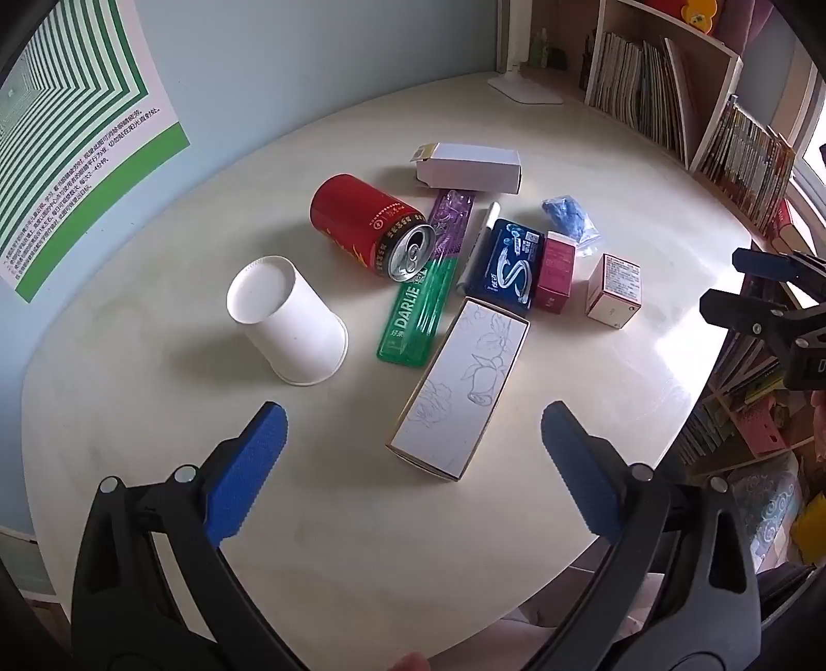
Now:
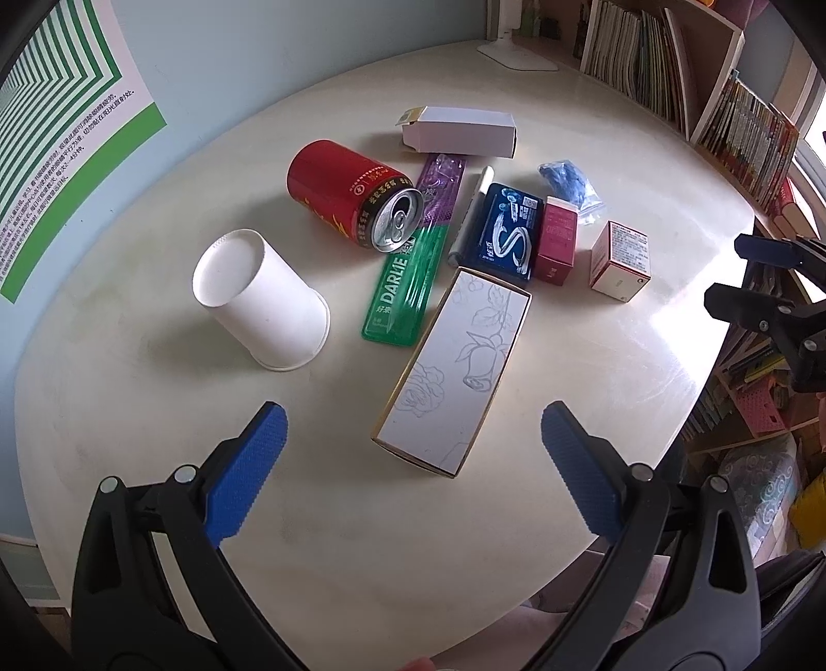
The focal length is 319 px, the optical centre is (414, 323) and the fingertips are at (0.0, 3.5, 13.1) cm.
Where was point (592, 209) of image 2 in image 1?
[591, 242]
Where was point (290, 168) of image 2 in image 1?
[313, 199]
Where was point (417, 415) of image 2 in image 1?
[426, 425]
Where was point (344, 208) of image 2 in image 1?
[364, 240]
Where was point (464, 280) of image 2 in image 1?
[471, 308]
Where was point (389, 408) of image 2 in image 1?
[402, 419]
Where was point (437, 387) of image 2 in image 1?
[445, 402]
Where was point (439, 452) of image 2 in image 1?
[445, 457]
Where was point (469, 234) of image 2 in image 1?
[475, 267]
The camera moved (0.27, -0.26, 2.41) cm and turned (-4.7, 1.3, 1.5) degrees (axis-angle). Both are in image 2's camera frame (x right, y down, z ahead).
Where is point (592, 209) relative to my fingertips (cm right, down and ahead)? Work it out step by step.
In image 1: (591, 242)
Lens distortion: too large to triangulate
Depth: about 25.9 cm
Right of the camera: about 17.2 cm
Down from the camera: about -11.0 cm
From the fingertips = (right, down, depth) - fingertips = (17.2, -11.0, 25.9) - (0.0, 3.5, 13.1) = (17.2, -14.5, 12.8) cm
Would the fingertips close on that exact spot? no
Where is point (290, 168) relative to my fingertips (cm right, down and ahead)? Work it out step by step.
In image 1: (313, 199)
Lens distortion: too large to triangulate
Depth: about 22.9 cm
Right of the camera: about -10.3 cm
Down from the camera: about -13.0 cm
From the fingertips = (right, down, depth) - fingertips = (-10.3, -13.0, 22.9) - (0.0, 3.5, 13.1) = (-10.3, -16.5, 9.8) cm
Would the fingertips close on that exact spot? no
